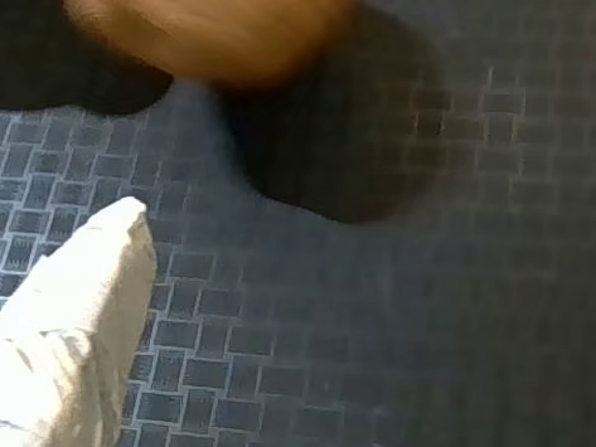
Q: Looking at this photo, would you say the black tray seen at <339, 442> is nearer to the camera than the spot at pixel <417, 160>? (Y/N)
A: Y
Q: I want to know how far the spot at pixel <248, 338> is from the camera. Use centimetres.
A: 24 centimetres
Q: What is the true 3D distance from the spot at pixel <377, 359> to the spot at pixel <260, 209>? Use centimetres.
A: 6 centimetres
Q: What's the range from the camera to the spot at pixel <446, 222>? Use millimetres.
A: 244 millimetres
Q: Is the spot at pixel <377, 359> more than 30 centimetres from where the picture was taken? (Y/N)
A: N
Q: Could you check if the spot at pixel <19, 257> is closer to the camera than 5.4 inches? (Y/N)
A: N
